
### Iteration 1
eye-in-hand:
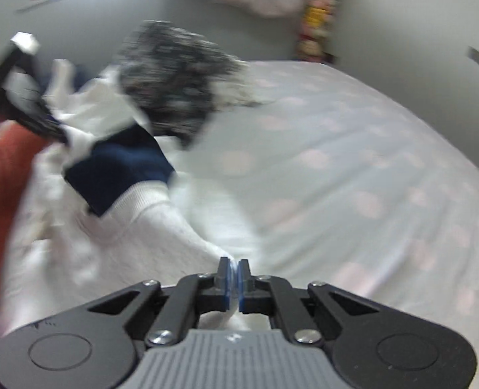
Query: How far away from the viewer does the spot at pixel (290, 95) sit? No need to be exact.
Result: About 0.82 meters
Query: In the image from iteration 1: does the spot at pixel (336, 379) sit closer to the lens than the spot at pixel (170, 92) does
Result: Yes

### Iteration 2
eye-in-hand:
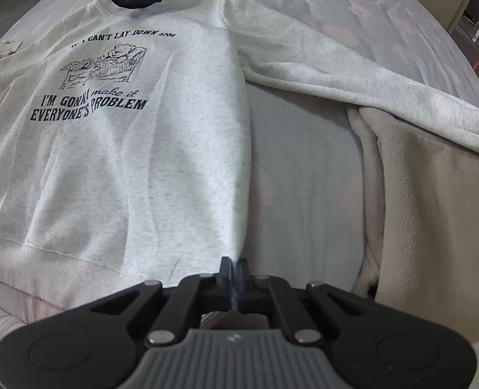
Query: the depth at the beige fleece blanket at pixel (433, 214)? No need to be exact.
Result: About 0.16 meters
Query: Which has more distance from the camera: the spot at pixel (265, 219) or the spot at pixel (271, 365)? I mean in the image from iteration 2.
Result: The spot at pixel (265, 219)
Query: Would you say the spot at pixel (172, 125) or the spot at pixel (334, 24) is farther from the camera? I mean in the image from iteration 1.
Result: The spot at pixel (334, 24)
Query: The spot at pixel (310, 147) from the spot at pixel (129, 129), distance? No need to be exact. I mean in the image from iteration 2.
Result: About 0.21 meters
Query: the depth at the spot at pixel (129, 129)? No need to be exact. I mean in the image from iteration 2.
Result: About 0.27 meters
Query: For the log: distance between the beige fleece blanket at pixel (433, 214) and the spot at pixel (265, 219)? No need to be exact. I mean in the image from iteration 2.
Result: About 0.16 meters
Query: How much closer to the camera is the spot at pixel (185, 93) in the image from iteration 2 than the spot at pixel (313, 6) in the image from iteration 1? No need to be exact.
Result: 1.30 meters
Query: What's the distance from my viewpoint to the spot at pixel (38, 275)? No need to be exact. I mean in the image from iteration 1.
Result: About 0.22 meters
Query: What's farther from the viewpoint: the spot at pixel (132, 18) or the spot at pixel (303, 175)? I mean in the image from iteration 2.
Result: The spot at pixel (132, 18)
